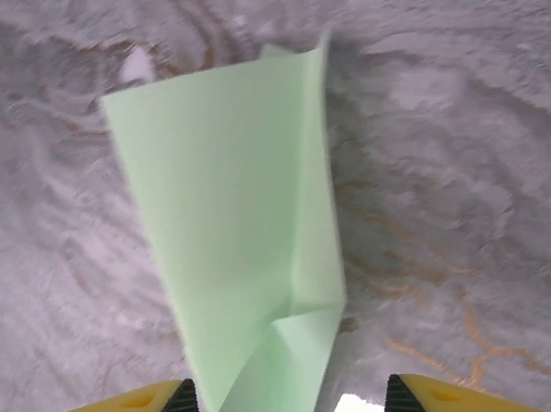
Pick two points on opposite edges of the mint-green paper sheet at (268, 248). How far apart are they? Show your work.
Real span: about 12.5 cm
Opposite edges: (214, 69), (315, 401)
Apparent span = sqrt((315 - 214)^2 + (401 - 69)^2) = 347 px
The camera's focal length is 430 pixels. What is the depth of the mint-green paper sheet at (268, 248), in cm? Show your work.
Distance = focal length * real span / apparent span = 430 * 12.5 / 347 = 15.5 cm
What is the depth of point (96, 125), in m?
0.213
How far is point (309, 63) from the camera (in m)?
0.158
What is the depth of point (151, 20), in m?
0.195
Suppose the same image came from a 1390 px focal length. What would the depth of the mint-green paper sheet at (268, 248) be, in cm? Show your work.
Distance = focal length * real span / apparent span = 1390 * 12.5 / 347 = 50.1 cm
